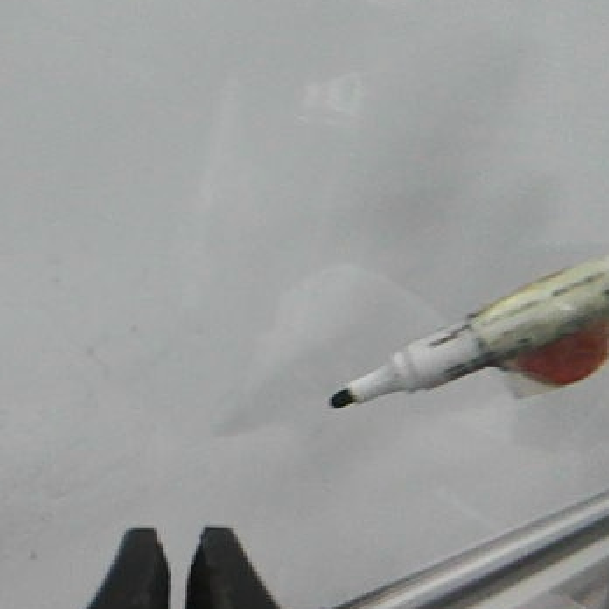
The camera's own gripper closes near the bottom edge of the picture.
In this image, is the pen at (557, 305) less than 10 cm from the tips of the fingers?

No.

